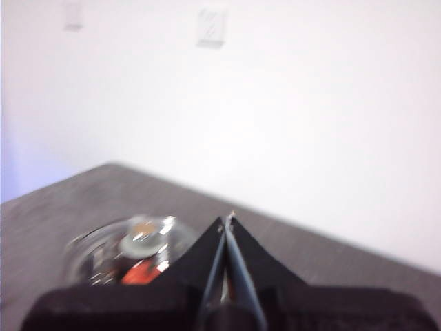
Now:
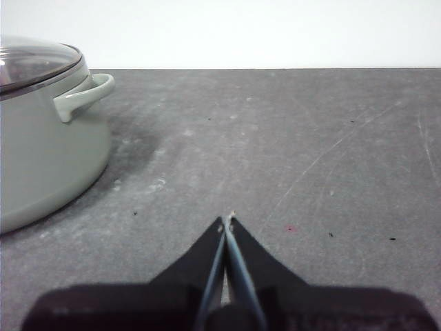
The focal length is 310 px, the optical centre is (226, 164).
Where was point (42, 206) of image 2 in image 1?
out of view
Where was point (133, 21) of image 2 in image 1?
[244, 168]
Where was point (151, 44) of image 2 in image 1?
[253, 185]
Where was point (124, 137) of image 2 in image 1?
hidden
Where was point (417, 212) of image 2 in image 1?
out of view
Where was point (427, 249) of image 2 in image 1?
out of view
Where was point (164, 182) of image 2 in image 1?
out of view
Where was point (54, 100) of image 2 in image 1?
hidden
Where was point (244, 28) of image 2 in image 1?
[329, 198]
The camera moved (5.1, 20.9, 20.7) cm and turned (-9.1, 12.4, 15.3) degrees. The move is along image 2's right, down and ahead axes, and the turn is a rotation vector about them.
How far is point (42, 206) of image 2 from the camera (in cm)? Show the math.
Match in image 1: out of view, so can't triangulate
Depth ~ 29.4 cm
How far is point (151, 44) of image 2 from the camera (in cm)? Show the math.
Match in image 1: (253, 185)
Lens distortion: small
Corrected for the turn = (253, 185) rotated by (9.1, -12.4, -15.3) degrees = (184, 137)
Disparity in y = 137 - 44 = 93 px
Pixels from centre = 137 - 164 = -27 px
Depth = (focal length * move down - pixels from centre * move ahead) / disparity = (310 * 20.9 - (-27) * 20.7) / 93 = (6479 - (-558.9)) / 93 = 7037.9 / 93 = 75.7 cm
